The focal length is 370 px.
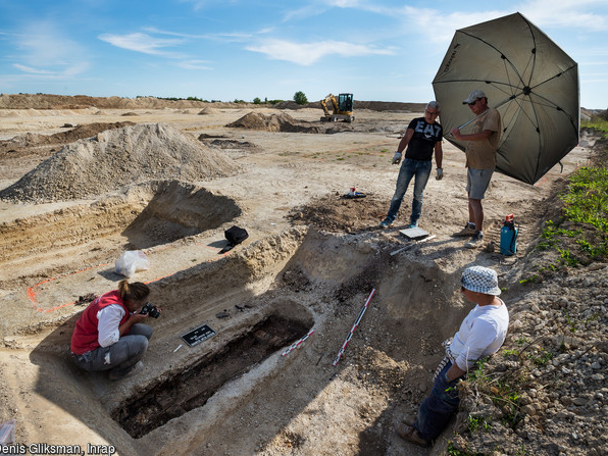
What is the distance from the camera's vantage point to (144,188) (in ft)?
32.1

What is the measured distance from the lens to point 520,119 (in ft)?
17.5

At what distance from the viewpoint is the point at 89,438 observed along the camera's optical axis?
10.8ft

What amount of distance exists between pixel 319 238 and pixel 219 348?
2.67 m

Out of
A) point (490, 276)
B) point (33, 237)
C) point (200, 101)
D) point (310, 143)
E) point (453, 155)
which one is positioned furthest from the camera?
point (200, 101)

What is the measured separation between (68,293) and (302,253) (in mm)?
3682

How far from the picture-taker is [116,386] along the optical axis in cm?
439

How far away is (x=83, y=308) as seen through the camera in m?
4.87

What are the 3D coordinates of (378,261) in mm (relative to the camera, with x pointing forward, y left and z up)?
(5985, -1227, -551)

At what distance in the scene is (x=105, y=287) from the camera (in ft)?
17.7

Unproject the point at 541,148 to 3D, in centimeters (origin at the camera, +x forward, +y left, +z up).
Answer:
(519, -339, 114)

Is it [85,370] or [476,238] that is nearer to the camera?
[85,370]

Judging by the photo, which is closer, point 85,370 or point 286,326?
point 85,370

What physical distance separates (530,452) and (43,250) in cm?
907

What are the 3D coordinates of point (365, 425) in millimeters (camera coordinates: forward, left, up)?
(4157, -701, -2244)

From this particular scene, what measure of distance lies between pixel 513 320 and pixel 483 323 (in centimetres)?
100

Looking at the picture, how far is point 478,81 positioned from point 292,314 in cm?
467

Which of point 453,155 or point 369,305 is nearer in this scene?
point 369,305

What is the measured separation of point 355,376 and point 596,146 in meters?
17.6

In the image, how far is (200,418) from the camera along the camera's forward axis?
410cm

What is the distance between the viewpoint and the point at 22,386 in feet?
12.0

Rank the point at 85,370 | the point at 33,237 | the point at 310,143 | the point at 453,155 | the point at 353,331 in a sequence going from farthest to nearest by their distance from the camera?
the point at 310,143 > the point at 453,155 > the point at 33,237 > the point at 353,331 > the point at 85,370

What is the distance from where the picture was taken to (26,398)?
3526 millimetres
